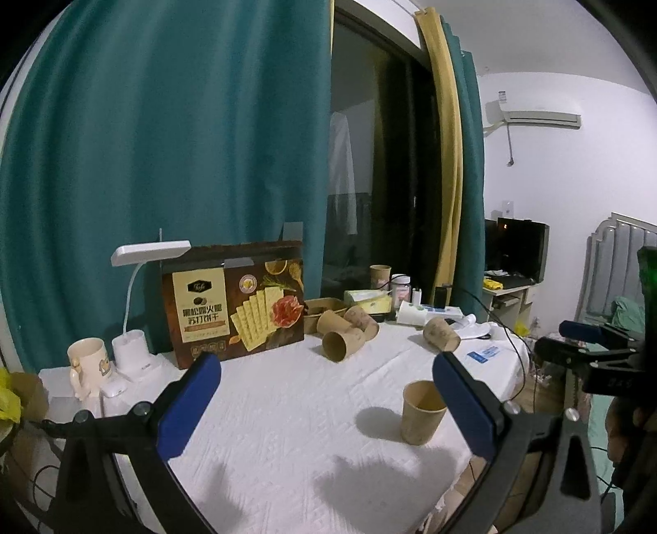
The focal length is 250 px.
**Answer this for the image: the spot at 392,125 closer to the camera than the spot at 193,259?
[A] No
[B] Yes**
A

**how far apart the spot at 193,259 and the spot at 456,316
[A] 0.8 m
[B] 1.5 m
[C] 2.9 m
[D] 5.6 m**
A

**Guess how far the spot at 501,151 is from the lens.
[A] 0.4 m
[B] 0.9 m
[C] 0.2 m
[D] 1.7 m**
D

